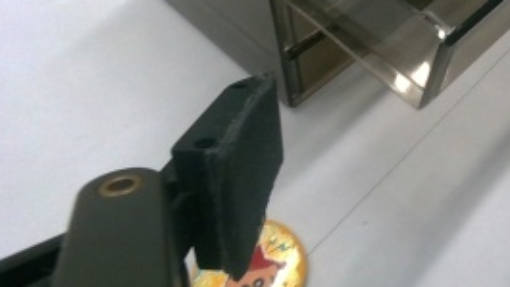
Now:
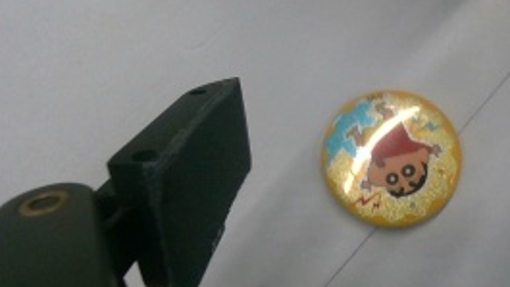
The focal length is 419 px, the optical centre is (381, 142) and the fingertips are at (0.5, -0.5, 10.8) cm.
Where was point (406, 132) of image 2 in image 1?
[262, 252]
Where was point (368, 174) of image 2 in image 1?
[226, 286]
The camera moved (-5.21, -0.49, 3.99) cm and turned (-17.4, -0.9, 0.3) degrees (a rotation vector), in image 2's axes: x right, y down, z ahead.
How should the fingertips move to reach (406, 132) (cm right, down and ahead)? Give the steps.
Match in image 1: (262, 252)
Lens distortion: small
Without the rotation = (262, 252) rotated by (17.4, 0.9, -0.3) degrees = (273, 123)
Shift in x = 273 - 406 = -133 px
Pixels from centre = 273 - 381 = -108 px
Depth = (focal length * move right - pixels from centre * move ahead) / shift = (419 * (-5.21) - (-108) * 3.99) / (-133) = (-2182.99 - (-430.92)) / (-133) = -1752.07 / (-133) = 13.2 cm
Right of the camera = (x - centre x) * depth / focal length = (406 - 381) * 13.2 / 419 = 0.8 cm
Down from the camera = (y - centre y) * depth / focal length = (132 - 142) * 13.2 / 419 = -0.3 cm
From the fingertips = (right, down, depth) - fingertips = (0.8, -0.3, 13.2) - (0.5, -0.5, 10.8) = (0.3, 0.2, 2.4) cm
Between the fingers? no
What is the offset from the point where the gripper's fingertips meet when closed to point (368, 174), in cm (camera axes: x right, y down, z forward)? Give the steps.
Match in image 1: (226, 286)
Lens distortion: small
Without the rotation = (226, 286) rotated by (17.4, 0.9, -0.3) degrees = (242, 154)
Shift in x = 242 - 368 = -126 px
Pixels from centre = 242 - 381 = -139 px
Depth = (focal length * move right - pixels from centre * move ahead) / shift = (419 * (-5.21) - (-139) * 3.99) / (-126) = (-2182.99 - (-554.61)) / (-126) = -1628.38 / (-126) = 12.9 cm
Right of the camera = (x - centre x) * depth / focal length = (368 - 381) * 12.9 / 419 = -0.4 cm
Down from the camera = (y - centre y) * depth / focal length = (174 - 142) * 12.9 / 419 = 1.0 cm
From the fingertips = (right, down, depth) - fingertips = (-0.4, 1.0, 12.9) - (0.5, -0.5, 10.8) = (-0.9, 1.5, 2.1) cm
Between the fingers? no
